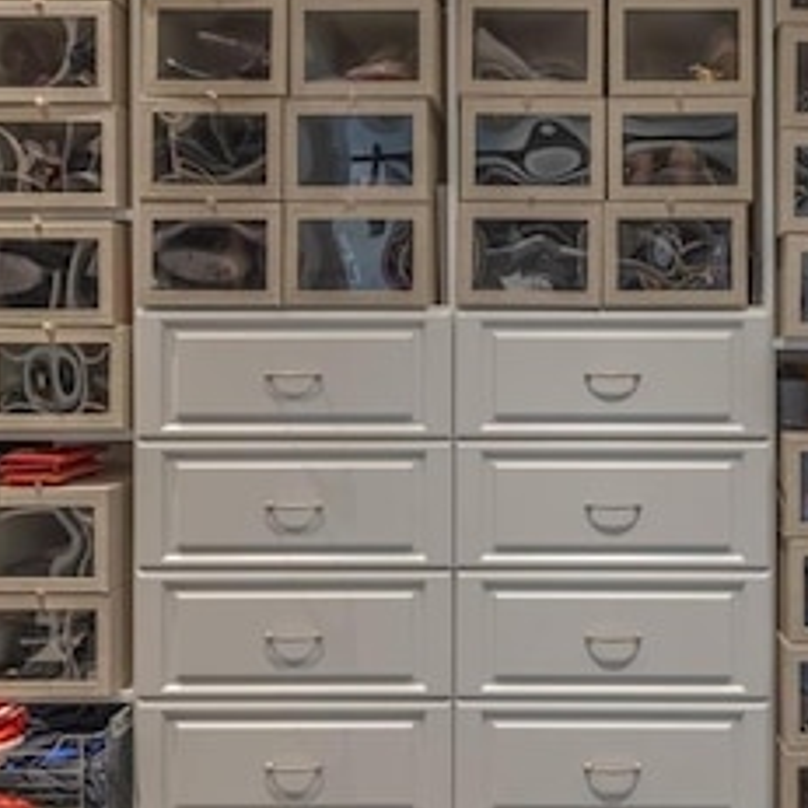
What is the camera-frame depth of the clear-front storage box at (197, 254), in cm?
256.8
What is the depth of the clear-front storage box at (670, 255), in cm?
257.8
